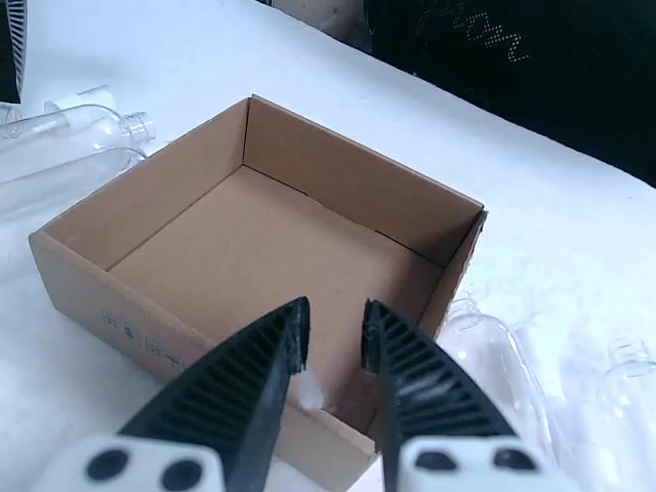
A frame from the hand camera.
Please tell me the depth of the open box located at 349,169 as seen from the camera.
approximately 26.7 centimeters
At what distance from the camera does the point at 40,240 appear?
approximately 17.8 centimeters
Order the point at 182,431 and the point at 171,62 by distance to the camera: which is closest?
the point at 182,431
Estimate the distance between the camera and the point at 154,208.
approximately 24.4 centimeters
Given 52 centimeters, is the point at 197,232 nearer the camera than that? (yes/no)
yes
